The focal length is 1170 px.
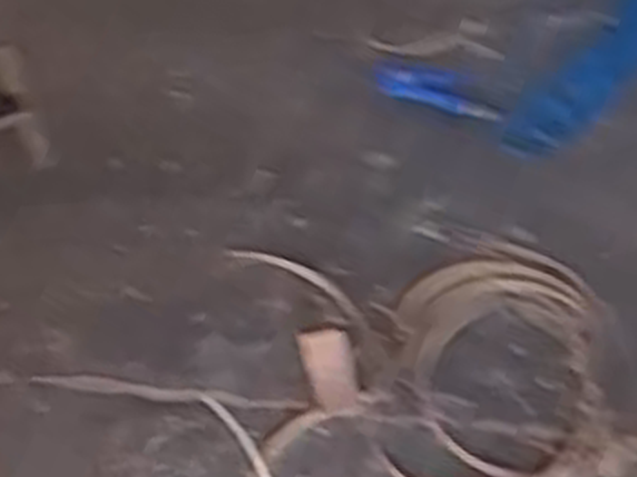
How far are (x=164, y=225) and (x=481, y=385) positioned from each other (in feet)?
1.538

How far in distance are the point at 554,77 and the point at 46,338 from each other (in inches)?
28.74

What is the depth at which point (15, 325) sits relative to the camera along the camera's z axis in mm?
1360

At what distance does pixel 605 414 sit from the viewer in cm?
123.2

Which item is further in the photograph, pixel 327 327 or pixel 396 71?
pixel 396 71

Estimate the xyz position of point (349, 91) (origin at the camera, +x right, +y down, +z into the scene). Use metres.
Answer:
(0.045, -0.215, 1.711)

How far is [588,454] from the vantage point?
119.1 cm

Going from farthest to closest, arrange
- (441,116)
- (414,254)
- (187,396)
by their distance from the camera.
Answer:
(441,116) > (414,254) > (187,396)

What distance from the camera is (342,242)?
4.855 ft

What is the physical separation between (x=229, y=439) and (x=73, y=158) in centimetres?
52.5

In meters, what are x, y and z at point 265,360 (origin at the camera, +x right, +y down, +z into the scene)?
(-0.059, 0.136, 1.310)

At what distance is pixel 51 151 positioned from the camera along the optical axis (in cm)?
161.1

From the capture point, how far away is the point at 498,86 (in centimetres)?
158.4

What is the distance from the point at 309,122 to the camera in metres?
1.604

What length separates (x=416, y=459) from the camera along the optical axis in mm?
1193

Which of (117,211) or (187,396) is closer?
(187,396)

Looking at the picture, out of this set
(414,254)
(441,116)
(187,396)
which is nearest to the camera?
(187,396)

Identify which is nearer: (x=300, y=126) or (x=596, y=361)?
(x=596, y=361)

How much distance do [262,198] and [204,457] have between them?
1.394 ft

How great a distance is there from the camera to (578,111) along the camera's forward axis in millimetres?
1507

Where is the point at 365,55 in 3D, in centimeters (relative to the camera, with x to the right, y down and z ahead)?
(7.0, -27.3, 174.3)

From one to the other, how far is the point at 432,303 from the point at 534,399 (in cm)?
16.7

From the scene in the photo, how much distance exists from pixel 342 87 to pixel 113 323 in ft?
1.820
